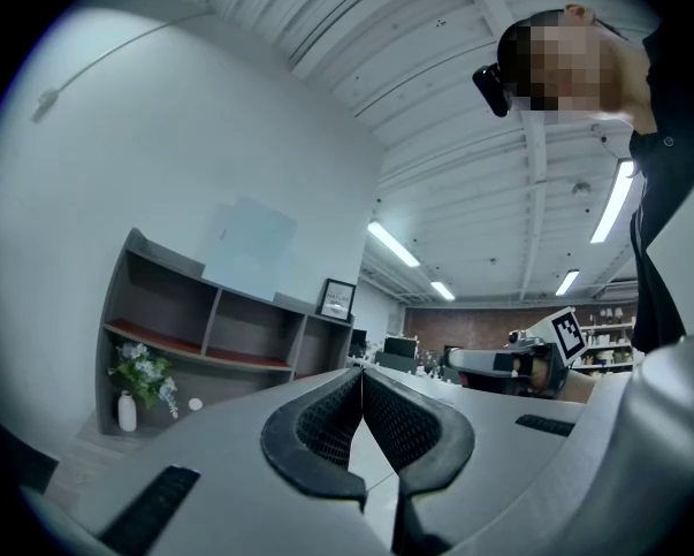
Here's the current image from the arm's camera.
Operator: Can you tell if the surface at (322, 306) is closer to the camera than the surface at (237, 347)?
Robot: no
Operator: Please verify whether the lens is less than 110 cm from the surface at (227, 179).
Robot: yes
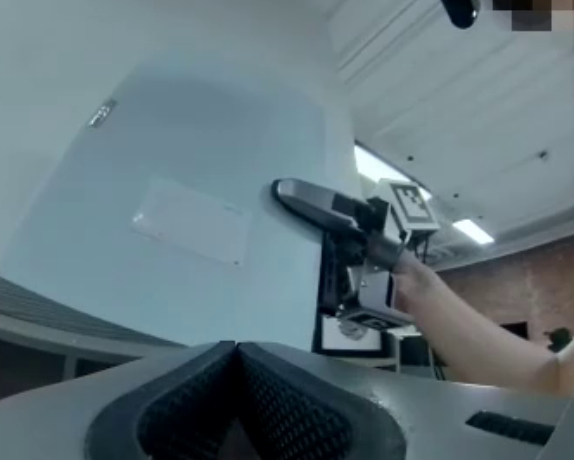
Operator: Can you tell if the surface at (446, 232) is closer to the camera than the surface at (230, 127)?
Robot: no
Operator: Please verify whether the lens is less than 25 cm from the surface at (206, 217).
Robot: yes
